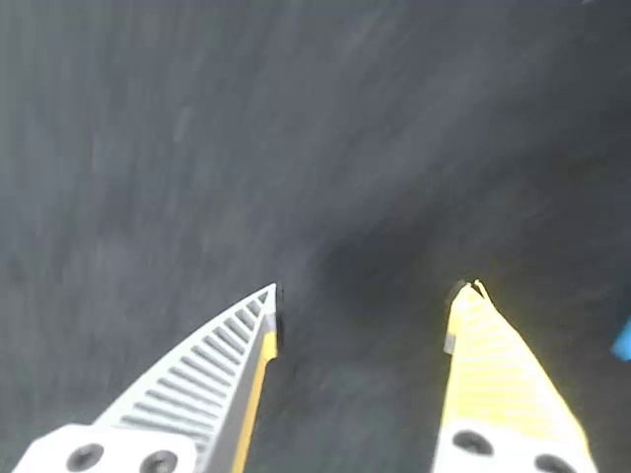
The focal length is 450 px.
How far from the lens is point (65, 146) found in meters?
0.14

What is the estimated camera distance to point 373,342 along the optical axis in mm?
156

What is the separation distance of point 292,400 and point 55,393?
0.09 meters

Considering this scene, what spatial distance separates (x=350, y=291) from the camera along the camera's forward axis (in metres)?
0.15

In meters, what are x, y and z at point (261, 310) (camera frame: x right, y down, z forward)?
(-0.011, 0.020, 0.112)

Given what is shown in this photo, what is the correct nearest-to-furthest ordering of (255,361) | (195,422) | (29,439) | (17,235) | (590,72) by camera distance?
(195,422)
(255,361)
(590,72)
(17,235)
(29,439)

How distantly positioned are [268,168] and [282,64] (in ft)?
0.10

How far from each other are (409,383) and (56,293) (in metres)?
0.13

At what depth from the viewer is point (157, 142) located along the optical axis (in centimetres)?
14.2

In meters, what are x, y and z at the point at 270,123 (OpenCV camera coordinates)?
(-0.011, -0.033, 0.139)

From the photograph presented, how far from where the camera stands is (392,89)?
0.440 ft

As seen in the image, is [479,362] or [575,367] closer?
[479,362]

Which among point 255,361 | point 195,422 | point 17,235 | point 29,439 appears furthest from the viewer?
point 29,439

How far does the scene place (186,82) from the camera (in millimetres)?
137

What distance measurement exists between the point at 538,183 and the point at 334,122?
0.07m

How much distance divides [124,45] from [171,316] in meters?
0.09

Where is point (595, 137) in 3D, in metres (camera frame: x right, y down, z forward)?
(0.087, -0.028, 0.135)

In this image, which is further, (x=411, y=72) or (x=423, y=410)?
(x=423, y=410)

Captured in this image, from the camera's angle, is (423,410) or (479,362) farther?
(423,410)

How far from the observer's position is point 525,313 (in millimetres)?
151

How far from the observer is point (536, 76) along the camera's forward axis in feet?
0.43

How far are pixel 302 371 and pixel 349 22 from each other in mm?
115

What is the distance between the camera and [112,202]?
0.15 metres
